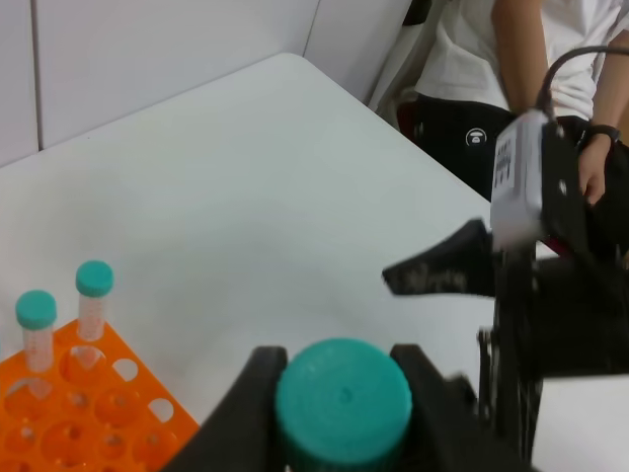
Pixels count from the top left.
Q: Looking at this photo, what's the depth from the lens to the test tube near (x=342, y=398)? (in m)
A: 0.094 metres
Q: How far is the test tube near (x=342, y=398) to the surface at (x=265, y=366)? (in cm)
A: 2.0 centimetres
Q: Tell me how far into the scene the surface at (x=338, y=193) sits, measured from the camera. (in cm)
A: 58.9 centimetres
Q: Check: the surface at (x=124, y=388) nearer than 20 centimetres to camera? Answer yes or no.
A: no
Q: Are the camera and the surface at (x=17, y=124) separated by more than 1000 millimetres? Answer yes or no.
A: no
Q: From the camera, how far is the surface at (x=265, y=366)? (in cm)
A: 10.9 centimetres
